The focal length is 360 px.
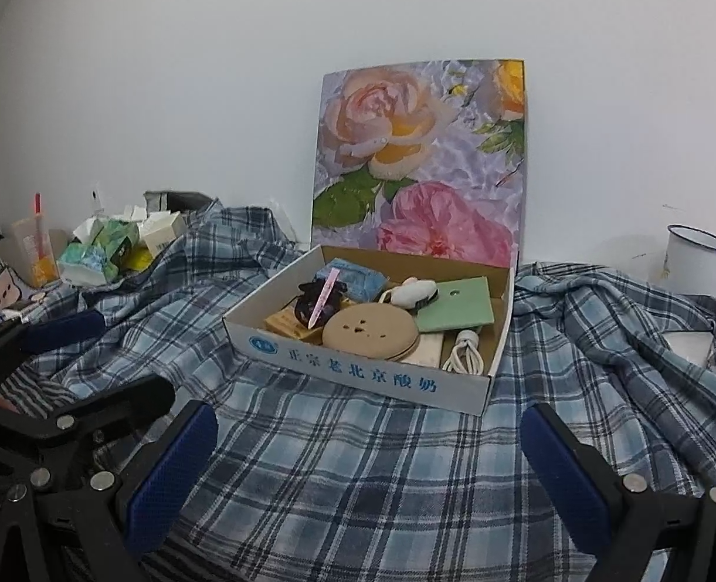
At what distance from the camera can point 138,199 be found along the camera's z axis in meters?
0.80

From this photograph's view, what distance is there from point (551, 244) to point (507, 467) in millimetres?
404

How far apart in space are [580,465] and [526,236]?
0.50m

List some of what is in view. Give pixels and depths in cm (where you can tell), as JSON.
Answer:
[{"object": "white cable", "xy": [464, 354]}, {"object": "white enamel mug", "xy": [699, 260]}, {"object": "blue plaid shirt", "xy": [397, 471], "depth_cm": 20.5}, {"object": "open white cardboard box", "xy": [367, 372], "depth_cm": 26.4}]

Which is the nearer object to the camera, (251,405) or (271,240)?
(251,405)

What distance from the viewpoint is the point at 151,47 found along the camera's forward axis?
606 millimetres

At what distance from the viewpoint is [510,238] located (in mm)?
411

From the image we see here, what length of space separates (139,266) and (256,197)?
25.8 cm

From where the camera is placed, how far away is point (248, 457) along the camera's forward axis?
223mm

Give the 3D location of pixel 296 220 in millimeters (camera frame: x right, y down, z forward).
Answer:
(-113, -130, 649)

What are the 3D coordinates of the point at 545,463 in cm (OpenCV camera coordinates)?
(5.3, 4.9, 8.4)

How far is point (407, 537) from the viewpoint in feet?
0.53

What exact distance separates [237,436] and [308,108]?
0.52 m

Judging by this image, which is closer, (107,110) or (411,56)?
(411,56)

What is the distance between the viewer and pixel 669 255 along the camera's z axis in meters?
0.34

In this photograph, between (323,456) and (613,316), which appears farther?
(613,316)

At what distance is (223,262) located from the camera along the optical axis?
506 mm

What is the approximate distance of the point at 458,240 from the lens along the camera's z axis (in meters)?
0.44
